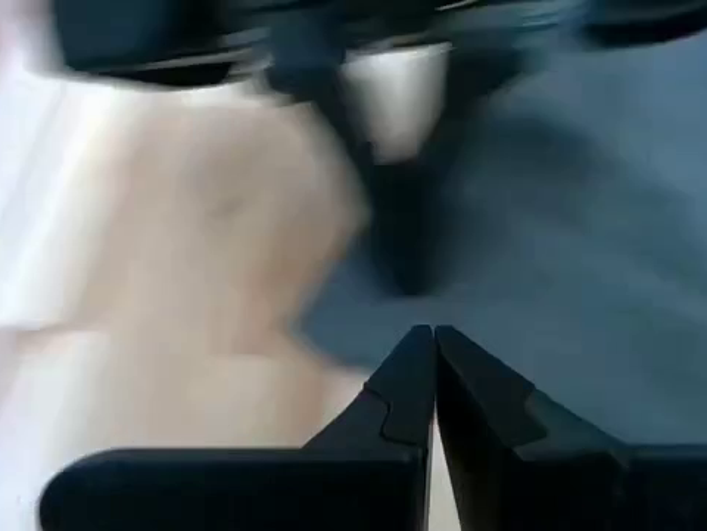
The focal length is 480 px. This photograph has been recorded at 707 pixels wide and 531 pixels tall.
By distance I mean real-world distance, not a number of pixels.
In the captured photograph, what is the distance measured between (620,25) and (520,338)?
0.109 meters

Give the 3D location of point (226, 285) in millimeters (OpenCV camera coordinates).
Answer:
(-44, 7, 171)

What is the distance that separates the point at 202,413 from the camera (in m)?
0.154

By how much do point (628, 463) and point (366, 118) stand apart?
0.402 ft

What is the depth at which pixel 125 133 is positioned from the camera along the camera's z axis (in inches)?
7.97

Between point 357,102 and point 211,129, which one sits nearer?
point 357,102

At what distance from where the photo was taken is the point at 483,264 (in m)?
0.161

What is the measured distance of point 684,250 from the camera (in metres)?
0.156

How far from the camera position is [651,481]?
3.3 cm

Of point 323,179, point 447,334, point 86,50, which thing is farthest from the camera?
point 323,179

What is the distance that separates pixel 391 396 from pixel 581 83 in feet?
0.574

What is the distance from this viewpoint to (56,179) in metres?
0.196

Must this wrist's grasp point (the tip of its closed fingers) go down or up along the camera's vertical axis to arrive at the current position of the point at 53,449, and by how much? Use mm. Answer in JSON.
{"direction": "down", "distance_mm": 38}

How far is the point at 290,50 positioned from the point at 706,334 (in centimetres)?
15.4

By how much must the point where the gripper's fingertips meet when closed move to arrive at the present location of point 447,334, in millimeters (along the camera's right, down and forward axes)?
(-1, -5, -12)

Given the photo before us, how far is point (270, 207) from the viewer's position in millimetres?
183

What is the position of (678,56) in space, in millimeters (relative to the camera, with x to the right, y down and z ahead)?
(138, -89, 190)

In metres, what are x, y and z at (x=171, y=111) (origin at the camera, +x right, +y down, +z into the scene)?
(-0.075, -0.064, 0.206)

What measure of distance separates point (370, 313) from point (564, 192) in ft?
0.275

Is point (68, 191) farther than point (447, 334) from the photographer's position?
Yes

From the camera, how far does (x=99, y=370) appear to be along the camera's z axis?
162 millimetres

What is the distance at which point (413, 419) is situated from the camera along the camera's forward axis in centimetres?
6.3

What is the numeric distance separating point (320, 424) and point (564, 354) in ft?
0.263

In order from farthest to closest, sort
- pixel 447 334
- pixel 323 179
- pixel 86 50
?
pixel 323 179 → pixel 86 50 → pixel 447 334

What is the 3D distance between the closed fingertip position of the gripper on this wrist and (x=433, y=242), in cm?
5.9

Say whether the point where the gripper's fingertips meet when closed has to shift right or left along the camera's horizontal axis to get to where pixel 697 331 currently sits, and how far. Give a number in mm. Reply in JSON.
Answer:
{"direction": "right", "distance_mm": 91}
